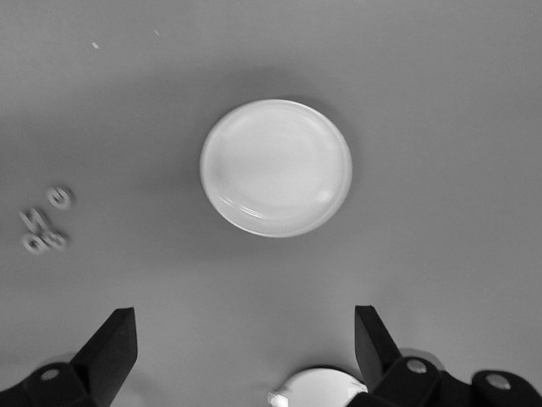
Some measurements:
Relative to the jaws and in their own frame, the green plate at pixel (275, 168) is 0.023 m right, 0.032 m up and 0.360 m forward.
